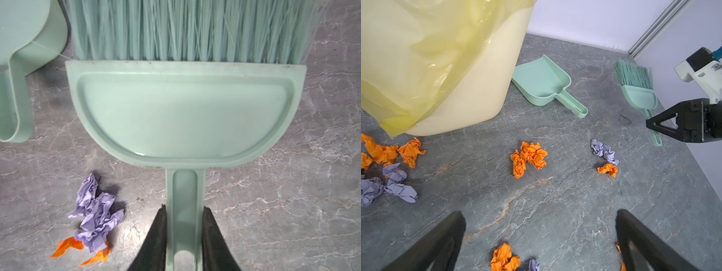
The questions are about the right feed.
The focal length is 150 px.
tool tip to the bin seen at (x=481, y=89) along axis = 5.6 in.
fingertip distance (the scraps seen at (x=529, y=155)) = 7.2 in.
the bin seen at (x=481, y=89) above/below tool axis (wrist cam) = Up by 1.8 in.
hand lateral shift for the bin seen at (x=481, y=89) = Left by 2.7 in.
